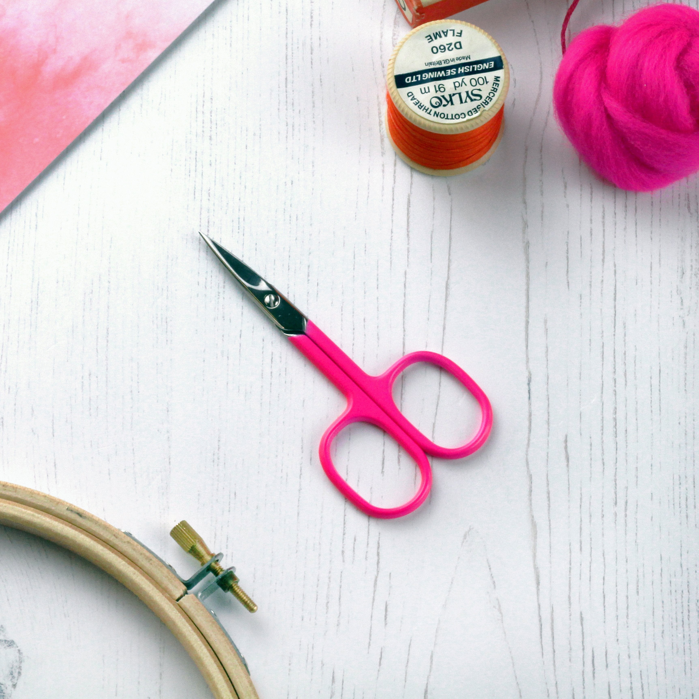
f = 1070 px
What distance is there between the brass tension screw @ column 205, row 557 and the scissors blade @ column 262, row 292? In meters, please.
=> 0.069 m
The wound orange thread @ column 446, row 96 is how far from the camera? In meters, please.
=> 0.270 m
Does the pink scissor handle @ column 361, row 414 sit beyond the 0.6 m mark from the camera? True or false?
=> false
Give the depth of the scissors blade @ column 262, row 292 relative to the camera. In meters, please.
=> 0.282 m
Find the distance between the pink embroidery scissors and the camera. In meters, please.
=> 0.280 m
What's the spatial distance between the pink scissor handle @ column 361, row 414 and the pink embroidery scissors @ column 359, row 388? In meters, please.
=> 0.007 m
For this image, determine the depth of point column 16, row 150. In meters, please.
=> 0.290 m
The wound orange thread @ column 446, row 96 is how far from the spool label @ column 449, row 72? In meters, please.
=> 0.007 m
